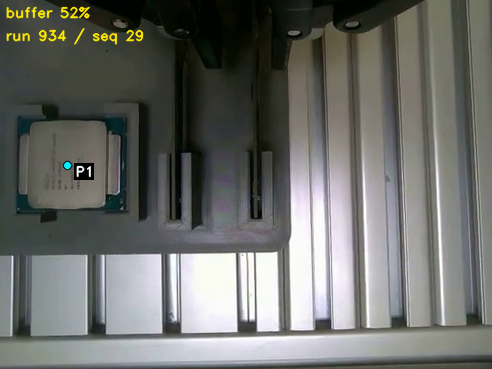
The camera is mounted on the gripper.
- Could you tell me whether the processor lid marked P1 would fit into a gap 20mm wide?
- nope
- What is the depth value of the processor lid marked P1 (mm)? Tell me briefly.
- From the viewpoint of this photo, the processor lid marked P1 is 163mm away.
